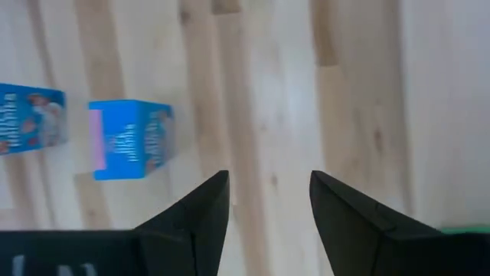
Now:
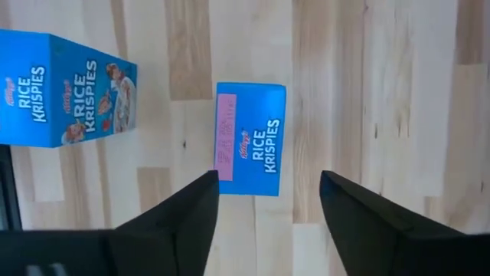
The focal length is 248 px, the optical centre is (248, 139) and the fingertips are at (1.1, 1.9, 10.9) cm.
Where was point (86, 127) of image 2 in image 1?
[10, 143]
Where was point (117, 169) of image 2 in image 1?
[57, 178]
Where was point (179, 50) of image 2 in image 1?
[97, 76]
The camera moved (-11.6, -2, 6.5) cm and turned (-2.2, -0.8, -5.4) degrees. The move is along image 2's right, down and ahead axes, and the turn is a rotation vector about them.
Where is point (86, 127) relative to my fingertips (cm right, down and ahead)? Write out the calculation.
Match in image 1: (10, 143)
Lens distortion: small
Corrected for the turn = (10, 143) rotated by (2.2, 0.8, 5.4) degrees = (17, 111)
Shift in x = 17 - 86 = -69 px
Pixels from centre = 17 - 248 = -231 px
Depth = (focal length * move right - pixels from centre * move ahead) / shift = (248 * (-11.6) - (-231) * 6.5) / (-69) = (-2876.8 - (-1501.5)) / (-69) = -1375.3 / (-69) = 19.9 cm
Right of the camera = (x - centre x) * depth / focal length = (86 - 248) * 19.9 / 248 = -13.0 cm
Down from the camera = (y - centre y) * depth / focal length = (127 - 139) * 19.9 / 248 = -1.0 cm
Offset = (right, down, depth) - fingertips = (-13.0, -1.0, 19.9) - (1.1, 1.9, 10.9) = (-14.1, -2.9, 9.0) cm
Between the fingers? no
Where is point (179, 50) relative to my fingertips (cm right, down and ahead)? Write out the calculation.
Match in image 1: (97, 76)
Lens distortion: small
Corrected for the turn = (97, 76) rotated by (2.2, 0.8, 5.4) degrees = (107, 52)
Shift in x = 107 - 179 = -72 px
Pixels from centre = 107 - 248 = -141 px
Depth = (focal length * move right - pixels from centre * move ahead) / shift = (248 * (-11.6) - (-141) * 6.5) / (-72) = (-2876.8 - (-916.5)) / (-72) = -1960.3 / (-72) = 27.2 cm
Right of the camera = (x - centre x) * depth / focal length = (179 - 248) * 27.2 / 248 = -7.6 cm
Down from the camera = (y - centre y) * depth / focal length = (50 - 139) * 27.2 / 248 = -9.8 cm
Offset = (right, down, depth) - fingertips = (-7.6, -9.8, 27.2) - (1.1, 1.9, 10.9) = (-8.7, -11.7, 16.3) cm
Between the fingers? no
